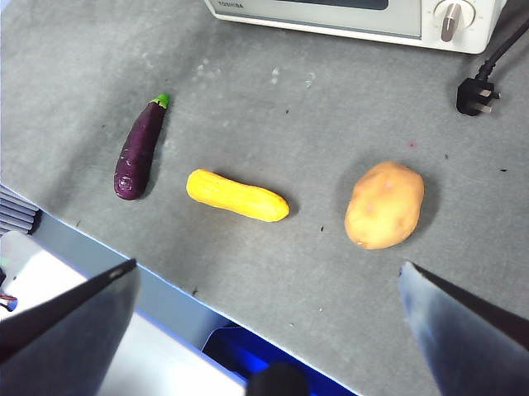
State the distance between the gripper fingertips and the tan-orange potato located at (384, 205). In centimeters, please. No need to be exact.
22 cm.

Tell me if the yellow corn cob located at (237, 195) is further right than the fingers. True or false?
False.

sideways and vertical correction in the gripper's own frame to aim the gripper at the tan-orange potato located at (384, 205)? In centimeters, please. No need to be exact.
10 cm to the right; 5 cm down.

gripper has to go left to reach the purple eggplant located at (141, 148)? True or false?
True.

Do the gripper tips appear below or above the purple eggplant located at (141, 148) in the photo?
Below.

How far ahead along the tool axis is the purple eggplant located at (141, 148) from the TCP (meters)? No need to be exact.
0.37 m.

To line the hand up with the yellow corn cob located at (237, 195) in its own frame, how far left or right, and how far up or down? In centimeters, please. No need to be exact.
4 cm to the left; 8 cm down.

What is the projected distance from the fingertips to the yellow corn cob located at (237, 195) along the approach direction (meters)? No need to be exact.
0.27 m.

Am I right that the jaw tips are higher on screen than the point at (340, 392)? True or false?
True.

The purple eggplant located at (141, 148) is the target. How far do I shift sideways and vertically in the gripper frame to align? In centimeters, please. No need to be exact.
17 cm to the left; 5 cm down.

